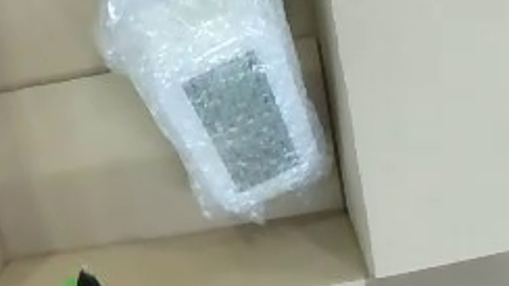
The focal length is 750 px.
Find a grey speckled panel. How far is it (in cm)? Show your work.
Position in the image: (230, 105)
Endpoints: (212, 137), (277, 104)
Span in pixels = √((277 − 212)² + (137 − 104)²) = 73 px
Actual span ≈ 4.0 cm
Distance = focal length × actual span / span in pixels = 750 × 4.0 / 73 = 41.1 cm
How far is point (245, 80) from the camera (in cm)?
39.6
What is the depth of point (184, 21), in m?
0.386
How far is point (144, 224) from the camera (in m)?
0.521
